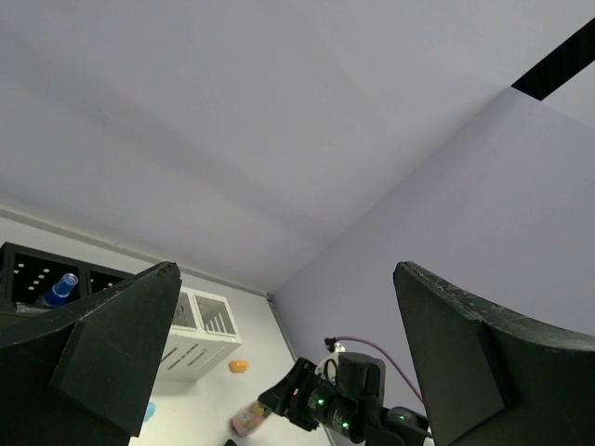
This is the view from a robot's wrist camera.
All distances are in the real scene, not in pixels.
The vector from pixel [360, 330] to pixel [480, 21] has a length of 79.2 cm.
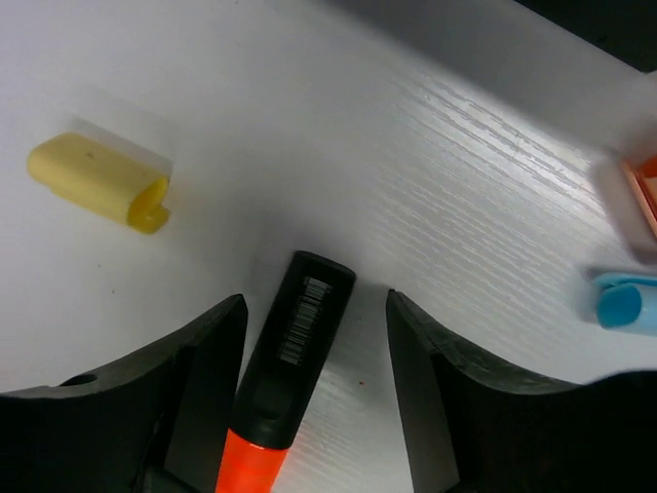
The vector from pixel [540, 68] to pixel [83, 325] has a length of 19.3 cm.
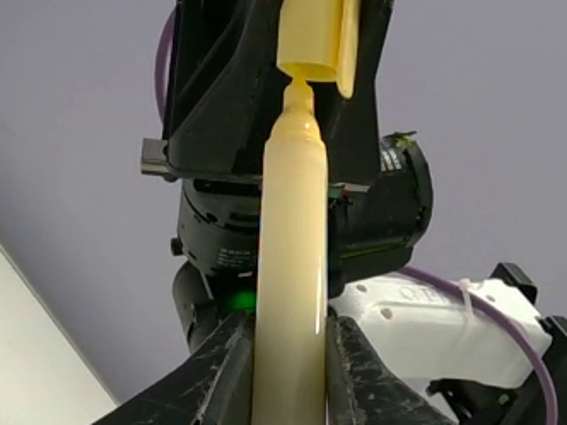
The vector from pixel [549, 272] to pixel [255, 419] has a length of 77.9 cm.
